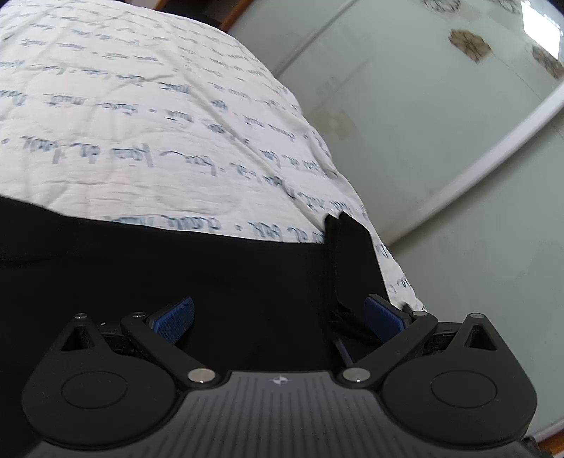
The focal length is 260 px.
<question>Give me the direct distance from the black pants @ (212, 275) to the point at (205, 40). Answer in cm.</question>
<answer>Taking depth into account, the black pants @ (212, 275) and the point at (205, 40) are 52.4 cm apart.</answer>
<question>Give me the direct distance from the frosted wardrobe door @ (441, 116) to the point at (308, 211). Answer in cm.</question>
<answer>Taking depth into account, the frosted wardrobe door @ (441, 116) and the point at (308, 211) are 48.1 cm apart.</answer>
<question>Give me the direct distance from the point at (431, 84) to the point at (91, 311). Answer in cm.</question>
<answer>Taking depth into account, the point at (431, 84) and the point at (91, 311) are 74.7 cm apart.</answer>
